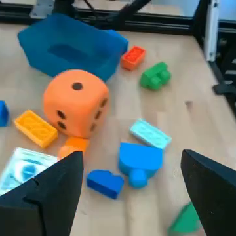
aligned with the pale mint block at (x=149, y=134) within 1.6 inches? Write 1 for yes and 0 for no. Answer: 0
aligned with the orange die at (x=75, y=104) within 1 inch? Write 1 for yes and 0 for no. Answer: 0
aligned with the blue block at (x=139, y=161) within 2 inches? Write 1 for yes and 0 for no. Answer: 0
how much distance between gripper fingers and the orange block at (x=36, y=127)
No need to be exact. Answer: 10 inches
